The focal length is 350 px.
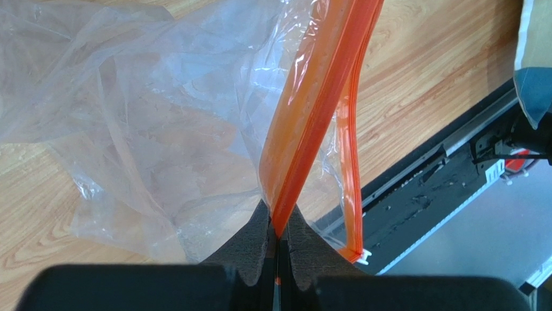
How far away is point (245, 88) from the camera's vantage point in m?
0.321

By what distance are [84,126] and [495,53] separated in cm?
51.5

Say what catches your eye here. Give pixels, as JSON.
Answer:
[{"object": "orange-red zipper", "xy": [318, 98]}]

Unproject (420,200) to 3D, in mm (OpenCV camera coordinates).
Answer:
(213, 66, 505)

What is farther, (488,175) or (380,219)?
(488,175)

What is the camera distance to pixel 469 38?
442mm

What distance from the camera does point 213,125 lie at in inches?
12.84

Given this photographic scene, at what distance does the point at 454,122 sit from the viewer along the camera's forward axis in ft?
1.603

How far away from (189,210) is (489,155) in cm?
46.9

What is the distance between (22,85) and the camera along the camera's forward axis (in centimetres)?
25.2

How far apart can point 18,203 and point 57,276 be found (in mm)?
309

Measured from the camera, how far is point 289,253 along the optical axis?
0.085 meters

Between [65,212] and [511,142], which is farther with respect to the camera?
[511,142]

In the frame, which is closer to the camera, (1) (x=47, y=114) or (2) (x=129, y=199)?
(1) (x=47, y=114)

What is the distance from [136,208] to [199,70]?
139mm

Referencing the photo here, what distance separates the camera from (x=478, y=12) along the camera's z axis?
43.4 cm

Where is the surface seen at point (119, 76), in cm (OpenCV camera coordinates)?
(-12.6, -6.3, 27.9)

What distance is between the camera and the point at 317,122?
0.097 m
